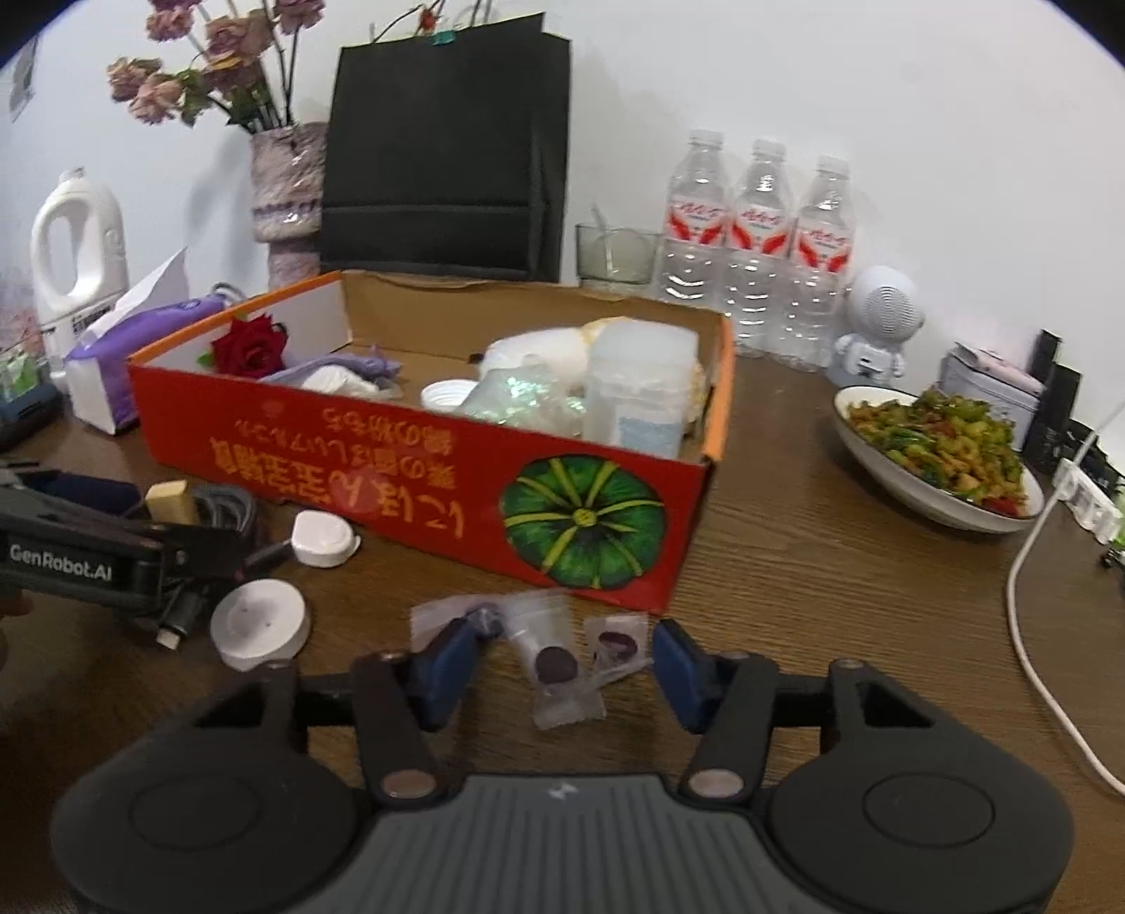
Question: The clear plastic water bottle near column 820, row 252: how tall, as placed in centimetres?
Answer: 20.8

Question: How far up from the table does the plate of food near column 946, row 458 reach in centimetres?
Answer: 6.3

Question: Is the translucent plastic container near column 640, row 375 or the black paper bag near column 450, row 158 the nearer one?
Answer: translucent plastic container

